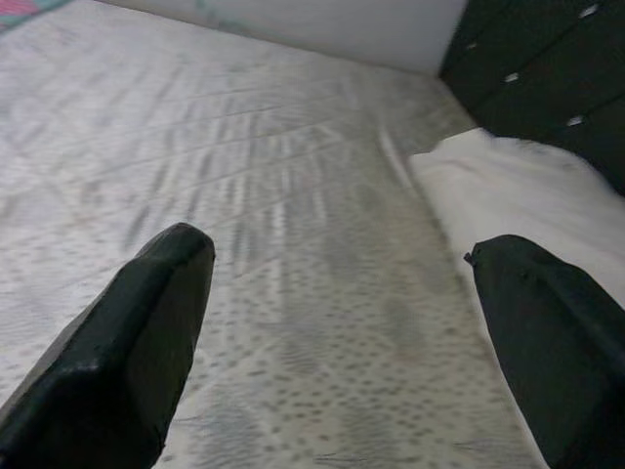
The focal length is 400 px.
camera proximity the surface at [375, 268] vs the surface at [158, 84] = the surface at [375, 268]
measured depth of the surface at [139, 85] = 0.89 meters
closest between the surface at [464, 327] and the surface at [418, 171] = the surface at [464, 327]
